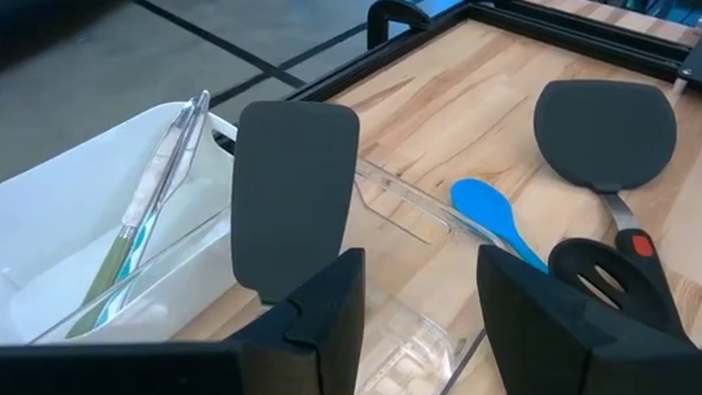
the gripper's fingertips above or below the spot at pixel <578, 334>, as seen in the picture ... above
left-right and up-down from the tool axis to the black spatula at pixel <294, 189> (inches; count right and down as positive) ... (-2.6, 1.1)
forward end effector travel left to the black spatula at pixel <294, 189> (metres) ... 0.142
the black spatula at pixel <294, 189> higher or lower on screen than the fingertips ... higher
